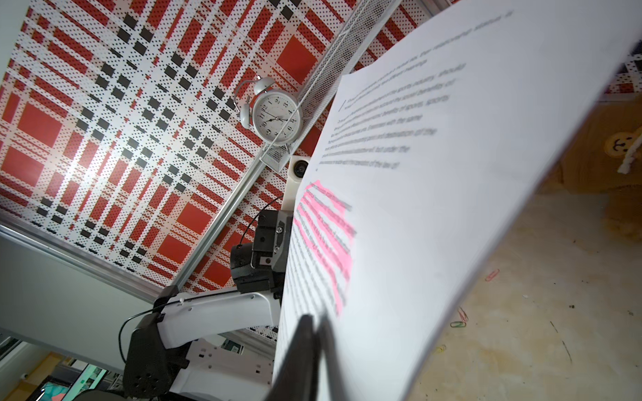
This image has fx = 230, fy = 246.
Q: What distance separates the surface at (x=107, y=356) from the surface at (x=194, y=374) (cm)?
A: 75.3 cm
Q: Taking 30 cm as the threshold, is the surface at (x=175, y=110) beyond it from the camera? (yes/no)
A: yes
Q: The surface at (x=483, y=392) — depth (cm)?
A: 33.1 cm
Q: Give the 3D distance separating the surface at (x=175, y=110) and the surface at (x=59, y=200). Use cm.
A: 37.0 cm
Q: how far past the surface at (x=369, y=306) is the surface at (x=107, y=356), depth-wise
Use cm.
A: 75.8 cm
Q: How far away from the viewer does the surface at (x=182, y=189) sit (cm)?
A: 62.6 cm
